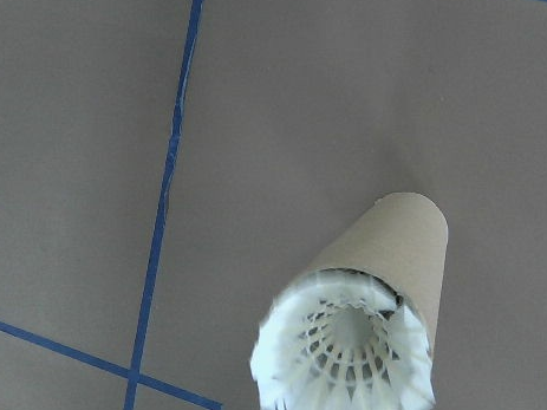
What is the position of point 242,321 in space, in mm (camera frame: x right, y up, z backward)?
(-27, -104, -495)

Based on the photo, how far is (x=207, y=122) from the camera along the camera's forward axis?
480 mm

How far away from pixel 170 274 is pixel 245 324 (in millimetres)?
82

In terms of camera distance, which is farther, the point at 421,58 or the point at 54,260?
the point at 54,260

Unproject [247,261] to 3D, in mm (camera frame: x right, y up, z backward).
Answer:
(-22, -49, -486)

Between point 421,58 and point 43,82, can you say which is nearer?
point 421,58

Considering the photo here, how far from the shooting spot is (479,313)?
0.43 metres

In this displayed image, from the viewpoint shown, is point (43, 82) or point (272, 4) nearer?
point (272, 4)

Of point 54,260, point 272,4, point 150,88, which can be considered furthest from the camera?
point 54,260

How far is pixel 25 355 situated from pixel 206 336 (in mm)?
206

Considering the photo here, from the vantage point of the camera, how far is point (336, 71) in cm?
43.8

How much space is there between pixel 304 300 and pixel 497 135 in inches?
9.73

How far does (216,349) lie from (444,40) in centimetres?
32.6

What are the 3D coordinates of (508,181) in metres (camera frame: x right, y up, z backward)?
(0.176, 0.018, -0.407)

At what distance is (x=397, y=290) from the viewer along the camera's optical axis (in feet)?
0.76

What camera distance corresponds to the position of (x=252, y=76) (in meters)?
0.46

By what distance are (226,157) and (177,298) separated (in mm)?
138

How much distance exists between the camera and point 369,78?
43.1 cm

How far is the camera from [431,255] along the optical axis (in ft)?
1.03

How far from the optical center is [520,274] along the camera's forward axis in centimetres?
41.3

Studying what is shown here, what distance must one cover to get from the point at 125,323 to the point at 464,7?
0.40 m

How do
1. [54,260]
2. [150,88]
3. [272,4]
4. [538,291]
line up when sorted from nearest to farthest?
1. [538,291]
2. [272,4]
3. [150,88]
4. [54,260]

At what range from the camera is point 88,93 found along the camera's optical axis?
515mm
